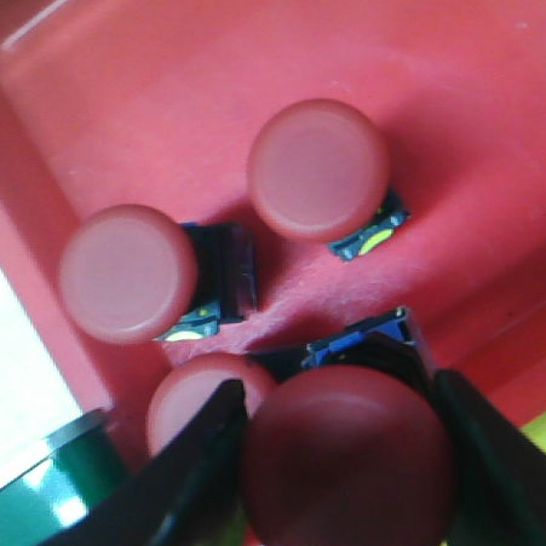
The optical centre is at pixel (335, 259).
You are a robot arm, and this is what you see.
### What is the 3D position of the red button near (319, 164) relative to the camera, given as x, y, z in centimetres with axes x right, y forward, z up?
(-0.4, 15.6, 2.5)

